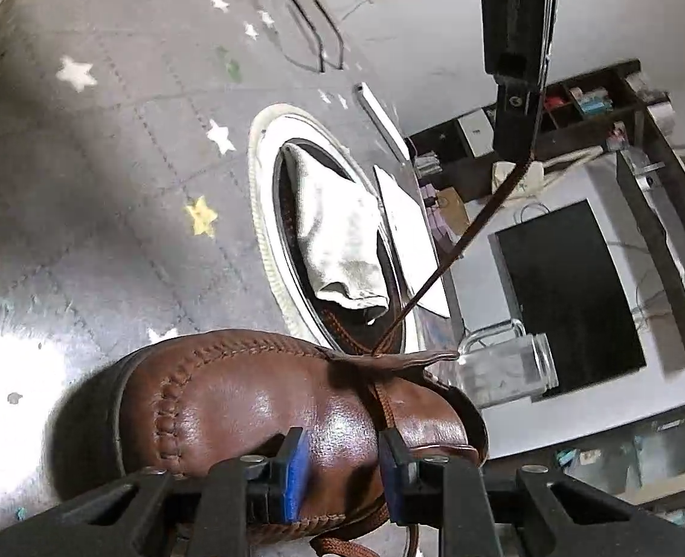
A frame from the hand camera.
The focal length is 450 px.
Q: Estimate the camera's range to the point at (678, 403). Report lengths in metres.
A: 1.806 m
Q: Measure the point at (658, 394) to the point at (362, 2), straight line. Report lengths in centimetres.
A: 243.5 cm
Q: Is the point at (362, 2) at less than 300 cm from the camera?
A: Yep
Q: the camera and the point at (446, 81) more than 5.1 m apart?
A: Nope
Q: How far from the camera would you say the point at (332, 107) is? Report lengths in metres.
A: 0.489 m
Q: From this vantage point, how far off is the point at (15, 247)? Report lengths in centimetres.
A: 12.7 cm
